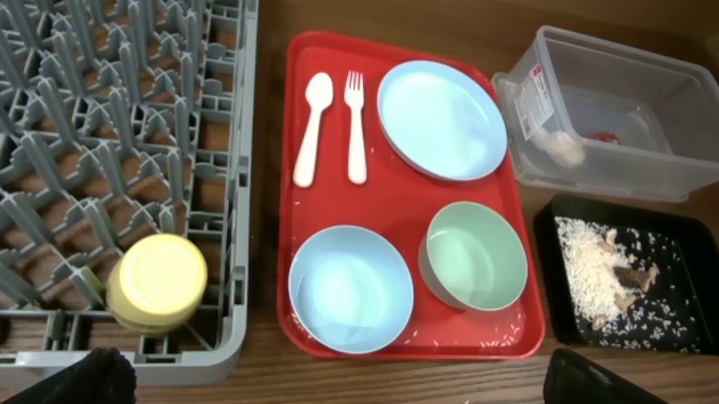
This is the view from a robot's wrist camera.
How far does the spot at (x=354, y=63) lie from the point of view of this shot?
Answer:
about 57.4 cm
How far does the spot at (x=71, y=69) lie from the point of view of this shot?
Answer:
about 39.1 cm
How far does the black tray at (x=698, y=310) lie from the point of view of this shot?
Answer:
about 58.3 cm
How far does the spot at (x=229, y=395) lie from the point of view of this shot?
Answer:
about 35.8 cm
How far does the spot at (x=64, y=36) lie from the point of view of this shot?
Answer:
about 36.8 cm
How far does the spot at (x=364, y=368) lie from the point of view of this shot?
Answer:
about 40.8 cm
